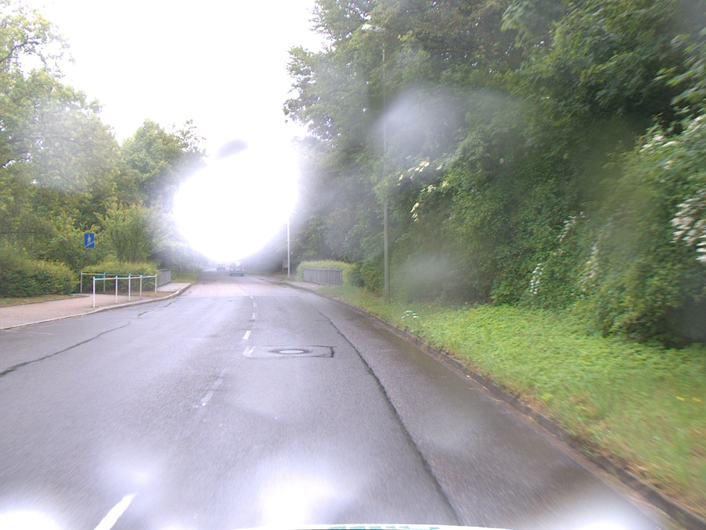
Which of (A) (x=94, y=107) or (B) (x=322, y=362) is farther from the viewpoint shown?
(A) (x=94, y=107)

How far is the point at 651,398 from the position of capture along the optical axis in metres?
6.47

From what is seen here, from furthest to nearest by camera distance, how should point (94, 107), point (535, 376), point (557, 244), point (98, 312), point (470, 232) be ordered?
point (94, 107) > point (98, 312) > point (470, 232) > point (557, 244) > point (535, 376)

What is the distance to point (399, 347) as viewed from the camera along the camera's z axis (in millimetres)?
13740

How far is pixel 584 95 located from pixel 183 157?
2154 inches

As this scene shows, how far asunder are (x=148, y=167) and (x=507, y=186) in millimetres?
52664

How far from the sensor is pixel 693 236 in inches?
294

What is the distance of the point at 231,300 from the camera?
99.4 feet

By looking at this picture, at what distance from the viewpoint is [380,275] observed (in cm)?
2821

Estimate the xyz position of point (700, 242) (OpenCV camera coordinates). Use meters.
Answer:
(3.57, -0.22, 7.34)

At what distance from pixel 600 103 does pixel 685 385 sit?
8836 mm

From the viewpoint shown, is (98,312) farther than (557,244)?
Yes

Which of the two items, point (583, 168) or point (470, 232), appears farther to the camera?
point (470, 232)

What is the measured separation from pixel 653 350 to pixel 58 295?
2721cm

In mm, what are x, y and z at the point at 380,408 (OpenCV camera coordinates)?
(300, 1506, 7874)

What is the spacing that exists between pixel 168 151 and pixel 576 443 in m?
63.0

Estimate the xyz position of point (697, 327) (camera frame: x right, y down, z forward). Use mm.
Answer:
(4310, 737, 8953)

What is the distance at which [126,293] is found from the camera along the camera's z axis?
3414 centimetres

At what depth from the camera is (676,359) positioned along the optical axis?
325 inches

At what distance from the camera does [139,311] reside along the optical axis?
2471 cm

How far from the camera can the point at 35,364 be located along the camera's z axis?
11362mm

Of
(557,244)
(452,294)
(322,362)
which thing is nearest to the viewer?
(322,362)

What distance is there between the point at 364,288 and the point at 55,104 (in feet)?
50.9
